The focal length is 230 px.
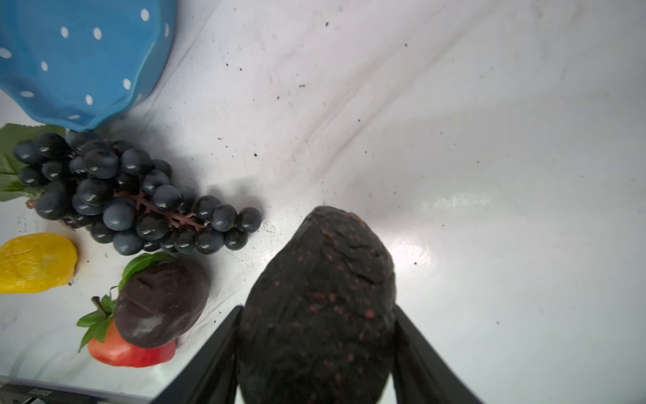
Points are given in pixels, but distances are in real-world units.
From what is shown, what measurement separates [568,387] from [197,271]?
0.891 ft

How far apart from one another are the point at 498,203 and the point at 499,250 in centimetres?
2.9

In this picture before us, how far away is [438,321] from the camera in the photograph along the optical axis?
0.529 feet

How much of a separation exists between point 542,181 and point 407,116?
0.084 meters

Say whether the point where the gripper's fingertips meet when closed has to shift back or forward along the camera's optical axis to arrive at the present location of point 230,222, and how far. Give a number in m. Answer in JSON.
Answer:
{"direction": "forward", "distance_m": 0.060}

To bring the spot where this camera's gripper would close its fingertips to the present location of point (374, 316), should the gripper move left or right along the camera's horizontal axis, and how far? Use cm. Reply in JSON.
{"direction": "right", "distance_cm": 1.7}

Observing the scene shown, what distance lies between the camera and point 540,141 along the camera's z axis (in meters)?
0.127

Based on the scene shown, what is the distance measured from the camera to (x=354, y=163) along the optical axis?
0.153m

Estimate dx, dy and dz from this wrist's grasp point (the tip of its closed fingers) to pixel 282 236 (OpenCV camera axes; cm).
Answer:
(-2.7, -1.9, 8.1)

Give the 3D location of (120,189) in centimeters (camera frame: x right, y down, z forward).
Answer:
(-14.3, -0.3, 16.5)

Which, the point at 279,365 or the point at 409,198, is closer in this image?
the point at 279,365

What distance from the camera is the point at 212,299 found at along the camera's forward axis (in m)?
0.206

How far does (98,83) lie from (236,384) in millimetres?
226

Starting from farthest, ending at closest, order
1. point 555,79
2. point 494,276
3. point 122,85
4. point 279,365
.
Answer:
point 122,85, point 494,276, point 555,79, point 279,365

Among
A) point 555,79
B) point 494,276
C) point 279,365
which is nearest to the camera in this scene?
point 279,365

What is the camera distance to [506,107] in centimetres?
12.7

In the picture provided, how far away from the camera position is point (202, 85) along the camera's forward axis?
16.7 cm

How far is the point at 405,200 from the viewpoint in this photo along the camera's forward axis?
0.492ft

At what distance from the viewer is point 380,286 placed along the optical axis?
0.229ft

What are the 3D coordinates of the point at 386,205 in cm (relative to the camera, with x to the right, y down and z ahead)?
(4.8, 0.8, 15.4)

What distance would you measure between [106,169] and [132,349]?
135 millimetres

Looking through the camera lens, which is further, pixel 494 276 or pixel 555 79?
pixel 494 276

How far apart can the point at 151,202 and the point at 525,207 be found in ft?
0.832

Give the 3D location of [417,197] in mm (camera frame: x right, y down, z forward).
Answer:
(67, 2, 148)

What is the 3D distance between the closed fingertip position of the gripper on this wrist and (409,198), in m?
0.095

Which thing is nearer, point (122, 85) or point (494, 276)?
point (494, 276)

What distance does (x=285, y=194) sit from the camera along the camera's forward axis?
16.9 centimetres
